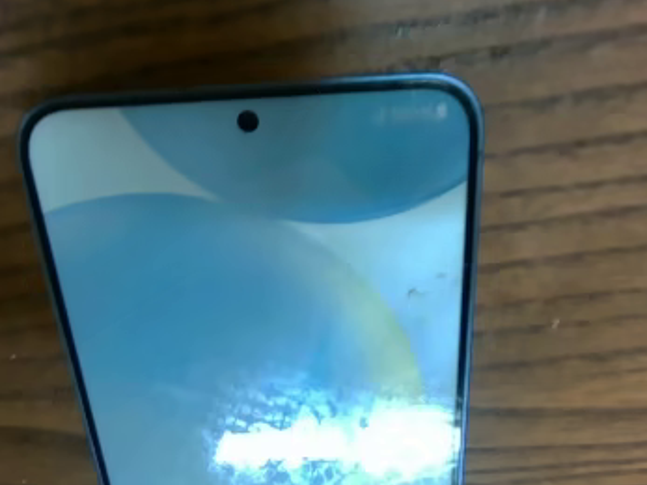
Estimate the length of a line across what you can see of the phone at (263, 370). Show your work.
Physical size ≈ 7.5 cm
Endpoints: (73, 370), (467, 370)
Size in pixels = 467 − 73 = 394 px
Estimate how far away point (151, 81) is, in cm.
10.0
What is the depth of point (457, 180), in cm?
10.1
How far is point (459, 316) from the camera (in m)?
0.112
